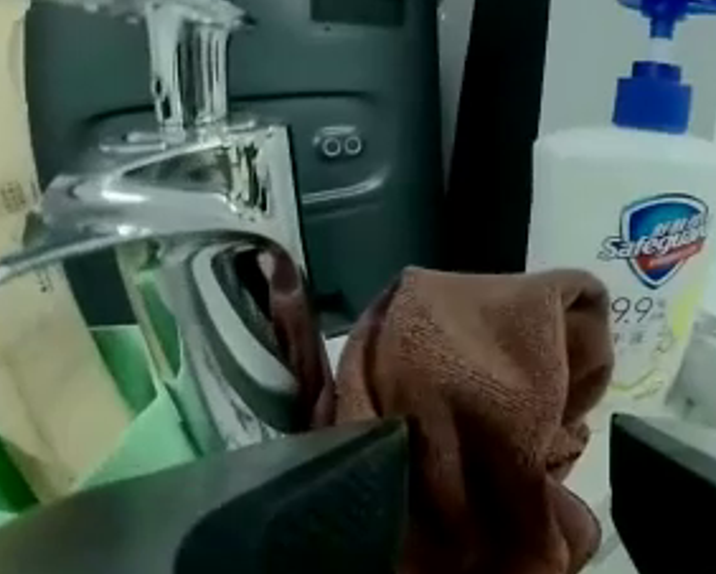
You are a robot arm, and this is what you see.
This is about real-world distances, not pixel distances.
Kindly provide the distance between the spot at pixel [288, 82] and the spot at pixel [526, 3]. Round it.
44 cm
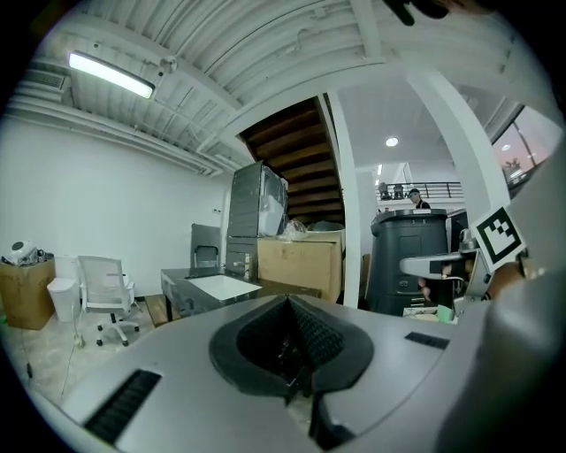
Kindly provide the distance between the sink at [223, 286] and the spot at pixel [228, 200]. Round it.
290 cm
